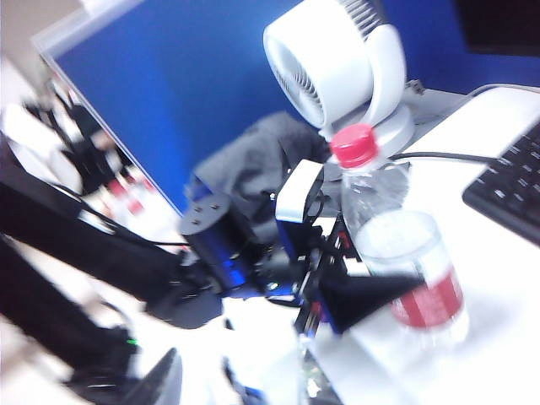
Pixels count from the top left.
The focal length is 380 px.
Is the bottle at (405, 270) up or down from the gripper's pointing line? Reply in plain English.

It's down in the gripper's frame.

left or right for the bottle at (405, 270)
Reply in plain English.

Right for the bottle at (405, 270).

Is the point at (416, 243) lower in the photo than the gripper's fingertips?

No.

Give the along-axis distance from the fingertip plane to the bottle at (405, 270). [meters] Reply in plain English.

0.140 m along the approach axis.

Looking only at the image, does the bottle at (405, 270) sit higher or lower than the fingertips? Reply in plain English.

In the image, the bottle at (405, 270) appears higher than the fingertips.

